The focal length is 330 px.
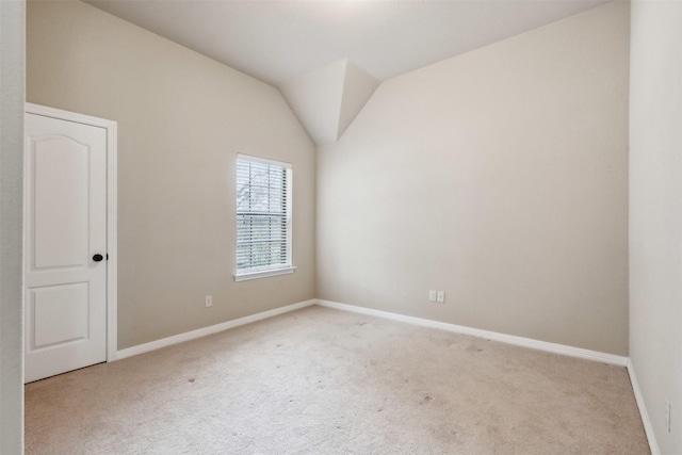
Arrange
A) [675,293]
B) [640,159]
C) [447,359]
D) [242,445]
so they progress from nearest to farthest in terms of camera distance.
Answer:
1. [675,293]
2. [242,445]
3. [640,159]
4. [447,359]

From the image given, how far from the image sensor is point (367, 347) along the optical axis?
324 centimetres

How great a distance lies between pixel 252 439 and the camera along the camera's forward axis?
1858 millimetres

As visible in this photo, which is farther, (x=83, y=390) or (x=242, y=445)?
(x=83, y=390)

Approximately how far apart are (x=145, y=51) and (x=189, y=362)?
291 centimetres

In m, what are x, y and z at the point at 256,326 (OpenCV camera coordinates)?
(-1.00, 1.17, 3.89)

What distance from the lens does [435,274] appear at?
3846 millimetres

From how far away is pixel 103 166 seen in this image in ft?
9.42

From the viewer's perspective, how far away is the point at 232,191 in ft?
12.7

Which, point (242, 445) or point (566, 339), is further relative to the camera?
point (566, 339)

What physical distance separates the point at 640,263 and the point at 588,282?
84 centimetres

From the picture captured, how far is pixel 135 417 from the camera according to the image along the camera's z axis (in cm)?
206

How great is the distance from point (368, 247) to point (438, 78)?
7.26ft

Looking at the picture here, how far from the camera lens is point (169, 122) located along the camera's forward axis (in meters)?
3.32

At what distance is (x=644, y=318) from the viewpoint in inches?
81.4

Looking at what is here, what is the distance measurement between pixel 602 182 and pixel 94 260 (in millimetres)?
4442

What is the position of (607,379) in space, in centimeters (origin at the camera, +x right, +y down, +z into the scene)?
(206, 118, 255)

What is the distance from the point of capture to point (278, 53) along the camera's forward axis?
3.55 m

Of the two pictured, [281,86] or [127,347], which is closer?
[127,347]

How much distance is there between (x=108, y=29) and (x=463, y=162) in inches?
142

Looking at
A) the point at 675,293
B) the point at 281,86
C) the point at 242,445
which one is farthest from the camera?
the point at 281,86

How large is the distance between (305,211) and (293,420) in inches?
123

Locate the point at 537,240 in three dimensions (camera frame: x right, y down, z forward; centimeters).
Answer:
(191, 12, 320)
